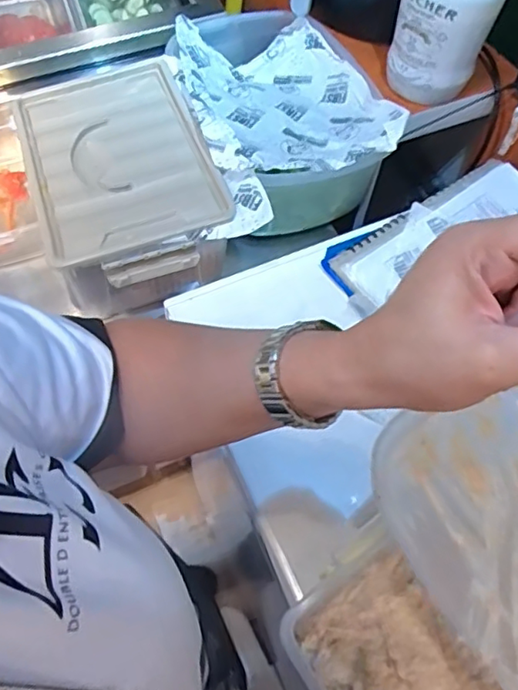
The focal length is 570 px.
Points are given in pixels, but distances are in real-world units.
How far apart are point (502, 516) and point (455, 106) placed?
61.0 cm

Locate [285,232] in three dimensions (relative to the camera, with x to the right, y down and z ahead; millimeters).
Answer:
(37, -162, 810)

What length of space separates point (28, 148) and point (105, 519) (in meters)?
0.570

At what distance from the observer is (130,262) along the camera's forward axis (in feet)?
2.045

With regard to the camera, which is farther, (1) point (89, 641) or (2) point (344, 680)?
(2) point (344, 680)

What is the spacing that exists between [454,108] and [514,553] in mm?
628

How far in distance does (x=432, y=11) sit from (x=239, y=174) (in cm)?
31.8

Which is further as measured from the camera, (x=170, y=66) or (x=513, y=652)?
(x=170, y=66)

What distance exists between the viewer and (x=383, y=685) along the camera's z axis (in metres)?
0.474

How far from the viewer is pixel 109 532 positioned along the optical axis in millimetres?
268

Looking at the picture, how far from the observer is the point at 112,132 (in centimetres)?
69.9

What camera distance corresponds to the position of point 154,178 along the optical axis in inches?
26.22

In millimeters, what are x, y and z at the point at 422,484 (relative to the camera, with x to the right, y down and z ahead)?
(97, 81, 367)

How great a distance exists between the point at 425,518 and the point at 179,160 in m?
0.495

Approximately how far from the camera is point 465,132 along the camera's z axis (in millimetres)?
889

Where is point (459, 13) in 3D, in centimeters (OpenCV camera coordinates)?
(24.6, -40.9, 67.8)

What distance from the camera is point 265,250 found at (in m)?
0.824

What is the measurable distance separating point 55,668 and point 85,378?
0.145m

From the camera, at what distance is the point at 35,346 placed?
29.7 cm

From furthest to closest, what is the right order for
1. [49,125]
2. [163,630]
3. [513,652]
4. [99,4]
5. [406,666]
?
[99,4]
[49,125]
[406,666]
[513,652]
[163,630]

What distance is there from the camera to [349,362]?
0.904 feet

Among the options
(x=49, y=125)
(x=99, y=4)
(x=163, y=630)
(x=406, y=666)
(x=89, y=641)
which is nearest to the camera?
(x=89, y=641)

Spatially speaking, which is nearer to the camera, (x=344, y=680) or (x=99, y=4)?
(x=344, y=680)
